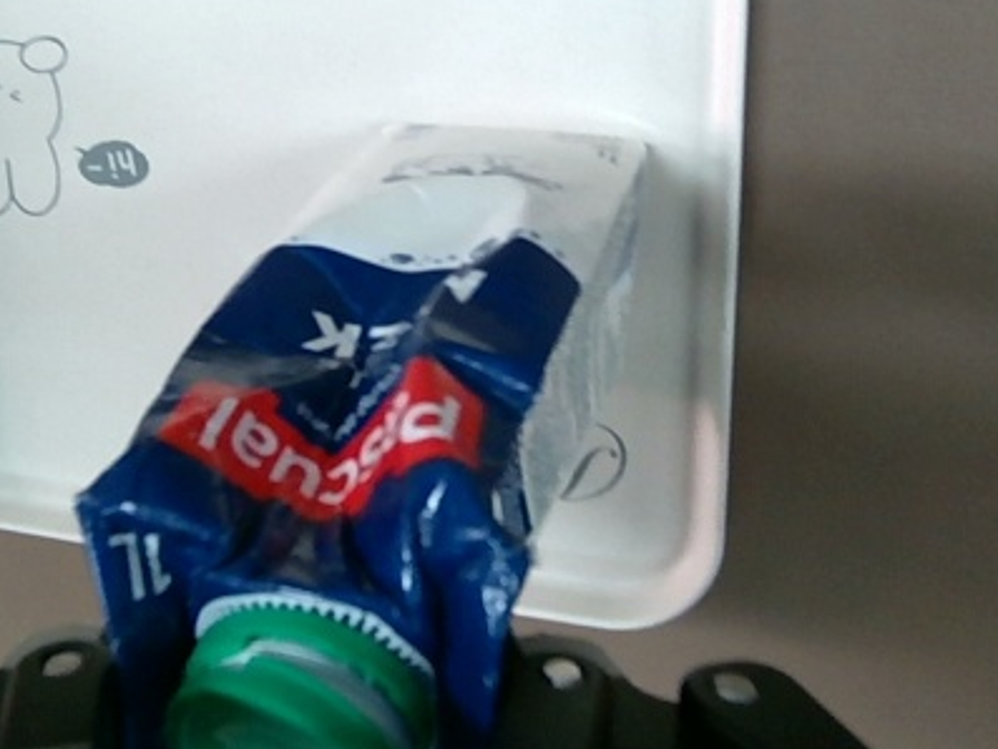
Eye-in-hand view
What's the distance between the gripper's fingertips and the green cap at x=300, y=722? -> 72 mm.
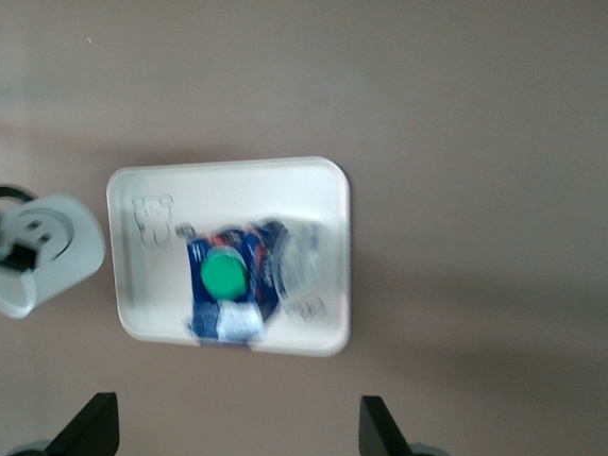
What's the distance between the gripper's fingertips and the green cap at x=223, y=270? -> 138 mm.
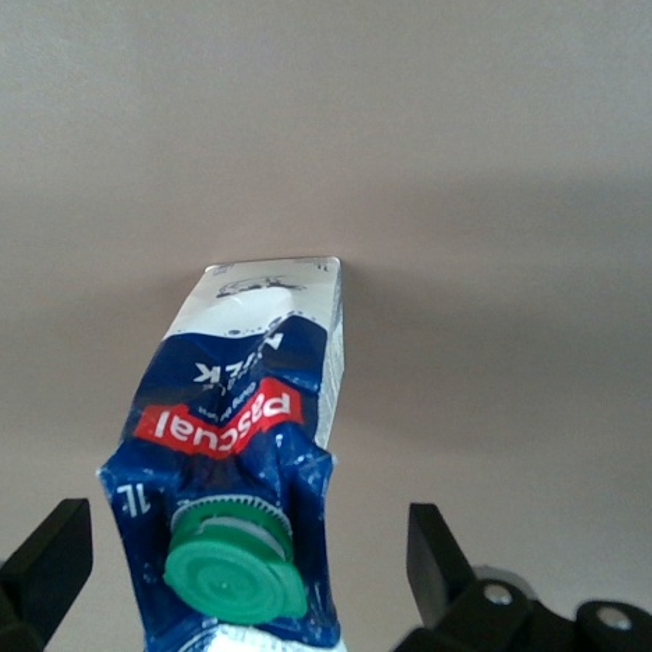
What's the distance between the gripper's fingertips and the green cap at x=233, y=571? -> 41 mm.
